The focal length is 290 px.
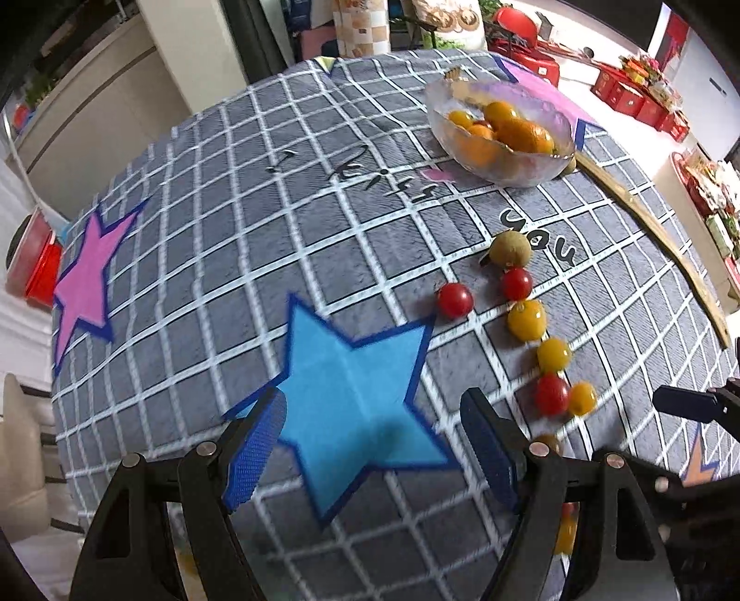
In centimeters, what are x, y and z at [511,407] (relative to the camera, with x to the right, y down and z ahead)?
(7.7, 5.2, 14.0)

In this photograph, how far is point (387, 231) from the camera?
178 millimetres

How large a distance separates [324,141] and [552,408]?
260mm

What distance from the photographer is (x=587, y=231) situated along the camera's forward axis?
0.172m

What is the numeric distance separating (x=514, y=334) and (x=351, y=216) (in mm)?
128

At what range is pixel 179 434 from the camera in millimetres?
143

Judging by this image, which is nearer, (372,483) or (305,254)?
(372,483)

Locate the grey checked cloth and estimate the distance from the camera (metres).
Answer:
(240, 222), 0.190 metres

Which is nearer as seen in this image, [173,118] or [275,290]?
[275,290]

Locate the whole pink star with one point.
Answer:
(83,282)

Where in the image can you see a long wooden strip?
[656,231]

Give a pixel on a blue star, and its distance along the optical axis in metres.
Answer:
(351, 411), 0.145 metres

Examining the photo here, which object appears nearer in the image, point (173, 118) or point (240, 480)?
point (240, 480)

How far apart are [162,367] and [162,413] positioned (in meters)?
0.033

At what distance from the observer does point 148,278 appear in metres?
0.182

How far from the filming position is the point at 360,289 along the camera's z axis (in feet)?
0.548

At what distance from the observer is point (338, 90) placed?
0.248 m

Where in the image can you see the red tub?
(45,274)

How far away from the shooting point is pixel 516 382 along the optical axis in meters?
0.144

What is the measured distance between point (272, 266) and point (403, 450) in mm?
136

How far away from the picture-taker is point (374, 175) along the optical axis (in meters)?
0.194

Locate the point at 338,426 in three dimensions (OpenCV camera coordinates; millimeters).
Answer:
(-18, 59, 143)
